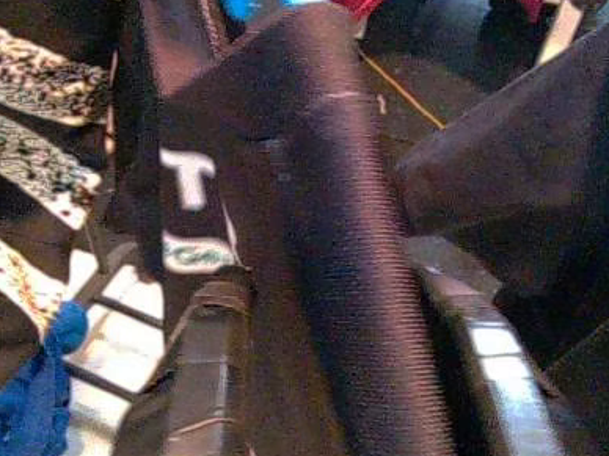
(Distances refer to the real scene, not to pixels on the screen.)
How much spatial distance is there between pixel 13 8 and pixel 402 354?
24.4cm

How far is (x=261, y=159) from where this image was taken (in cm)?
9.7

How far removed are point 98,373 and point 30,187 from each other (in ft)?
1.806

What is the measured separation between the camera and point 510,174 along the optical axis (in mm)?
346

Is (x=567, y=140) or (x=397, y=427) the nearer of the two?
(x=397, y=427)

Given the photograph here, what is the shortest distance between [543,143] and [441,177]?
0.067 metres

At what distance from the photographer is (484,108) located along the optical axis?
1.193 ft

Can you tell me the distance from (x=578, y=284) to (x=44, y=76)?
28.6 centimetres

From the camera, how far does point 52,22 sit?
26.4cm

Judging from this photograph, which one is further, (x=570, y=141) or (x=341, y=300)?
(x=570, y=141)

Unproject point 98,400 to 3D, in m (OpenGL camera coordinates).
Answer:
(-0.270, -0.225, -0.820)

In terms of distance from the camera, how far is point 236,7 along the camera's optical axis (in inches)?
5.79

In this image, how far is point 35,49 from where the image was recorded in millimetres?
267

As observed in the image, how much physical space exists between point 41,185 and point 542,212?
0.264 m

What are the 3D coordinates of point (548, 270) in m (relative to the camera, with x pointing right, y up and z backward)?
(0.132, -0.023, -0.351)

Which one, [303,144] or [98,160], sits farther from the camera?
[98,160]

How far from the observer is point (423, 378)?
76 millimetres

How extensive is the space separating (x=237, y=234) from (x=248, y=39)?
0.159 feet

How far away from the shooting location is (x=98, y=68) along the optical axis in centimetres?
29.5

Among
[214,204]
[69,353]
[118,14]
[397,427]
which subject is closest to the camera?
[397,427]

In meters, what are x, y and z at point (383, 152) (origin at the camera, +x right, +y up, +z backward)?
(0.010, 0.010, -0.083)

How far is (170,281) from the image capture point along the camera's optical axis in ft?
0.568

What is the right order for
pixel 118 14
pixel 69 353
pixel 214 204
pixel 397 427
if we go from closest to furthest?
1. pixel 397 427
2. pixel 214 204
3. pixel 118 14
4. pixel 69 353
